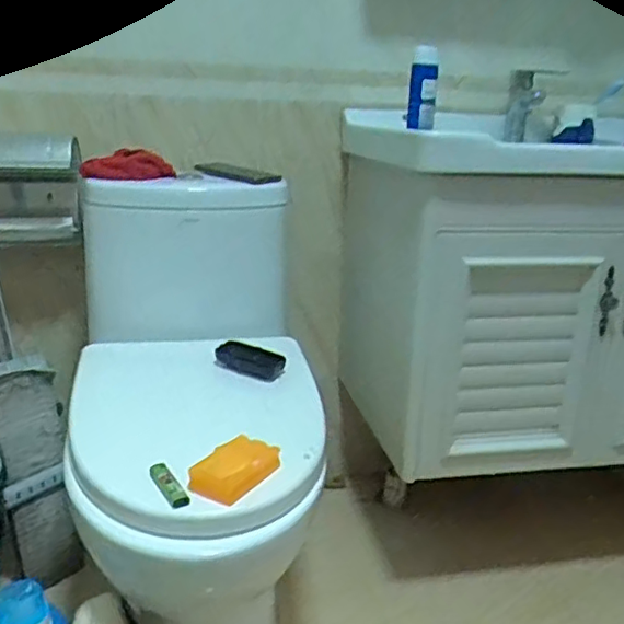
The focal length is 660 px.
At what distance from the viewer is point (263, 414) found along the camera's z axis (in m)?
0.945

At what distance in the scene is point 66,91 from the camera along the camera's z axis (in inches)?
47.77

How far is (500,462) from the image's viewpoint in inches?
44.03

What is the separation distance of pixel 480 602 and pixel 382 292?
552mm

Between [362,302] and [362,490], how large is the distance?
487 mm

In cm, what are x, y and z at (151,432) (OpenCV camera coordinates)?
(-21.7, 16.4, 90.0)

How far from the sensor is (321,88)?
48.21 inches

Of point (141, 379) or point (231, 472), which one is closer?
point (231, 472)

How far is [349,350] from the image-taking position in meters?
1.339

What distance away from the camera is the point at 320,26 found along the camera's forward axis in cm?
115.9

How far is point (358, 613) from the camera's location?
3.843 ft

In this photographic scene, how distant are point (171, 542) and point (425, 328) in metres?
0.479

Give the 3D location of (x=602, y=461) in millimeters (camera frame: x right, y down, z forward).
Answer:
(490, 252, 1121)

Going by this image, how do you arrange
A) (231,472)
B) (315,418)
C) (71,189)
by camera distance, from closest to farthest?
1. (231,472)
2. (315,418)
3. (71,189)

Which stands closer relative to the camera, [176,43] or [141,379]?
[141,379]

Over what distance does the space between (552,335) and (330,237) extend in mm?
498

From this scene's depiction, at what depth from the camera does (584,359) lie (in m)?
1.065

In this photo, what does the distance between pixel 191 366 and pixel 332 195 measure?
0.505m

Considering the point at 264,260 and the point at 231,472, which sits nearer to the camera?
the point at 231,472

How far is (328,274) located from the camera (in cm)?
136.8

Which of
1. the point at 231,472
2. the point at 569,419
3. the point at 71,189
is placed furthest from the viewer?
the point at 71,189

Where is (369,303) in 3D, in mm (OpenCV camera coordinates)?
(105, -15, 1212)

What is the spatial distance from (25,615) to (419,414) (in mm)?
602
